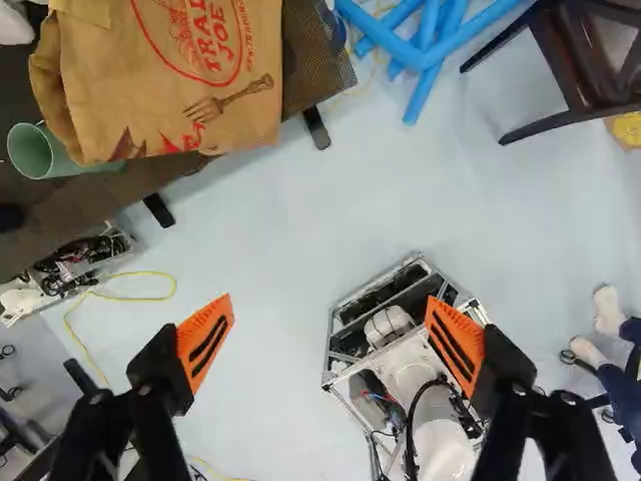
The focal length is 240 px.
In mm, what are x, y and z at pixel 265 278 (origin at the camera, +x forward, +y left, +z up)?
(1282, 346, -153)

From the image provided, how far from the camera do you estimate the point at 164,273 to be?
1.30 m

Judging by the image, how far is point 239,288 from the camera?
1.31 metres

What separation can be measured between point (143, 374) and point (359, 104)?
1.18 meters

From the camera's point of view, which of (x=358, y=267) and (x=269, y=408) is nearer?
(x=358, y=267)

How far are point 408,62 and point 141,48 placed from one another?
3.007 feet

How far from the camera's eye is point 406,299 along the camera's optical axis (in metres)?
0.92

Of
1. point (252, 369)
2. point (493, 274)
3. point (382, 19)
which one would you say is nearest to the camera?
point (382, 19)

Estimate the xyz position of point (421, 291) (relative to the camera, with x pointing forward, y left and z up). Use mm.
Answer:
(906, -344, -158)

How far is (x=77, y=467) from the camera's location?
0.243 ft

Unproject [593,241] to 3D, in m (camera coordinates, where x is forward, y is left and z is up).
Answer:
(1.153, -1.307, 0.042)

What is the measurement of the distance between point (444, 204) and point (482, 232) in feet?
0.79

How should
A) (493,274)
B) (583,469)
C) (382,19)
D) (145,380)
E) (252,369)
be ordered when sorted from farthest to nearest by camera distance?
(252,369), (493,274), (382,19), (145,380), (583,469)

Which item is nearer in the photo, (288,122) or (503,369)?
(503,369)

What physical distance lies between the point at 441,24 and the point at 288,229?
1.02 m

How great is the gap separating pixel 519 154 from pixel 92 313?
243.9 centimetres

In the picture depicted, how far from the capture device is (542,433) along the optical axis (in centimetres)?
10.3

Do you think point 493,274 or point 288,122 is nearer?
point 288,122

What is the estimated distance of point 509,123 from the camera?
1034 millimetres

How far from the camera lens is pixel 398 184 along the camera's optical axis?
1.12m

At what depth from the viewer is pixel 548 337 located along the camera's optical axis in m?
1.30

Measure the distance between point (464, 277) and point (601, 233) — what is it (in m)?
0.69

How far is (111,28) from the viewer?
227 mm
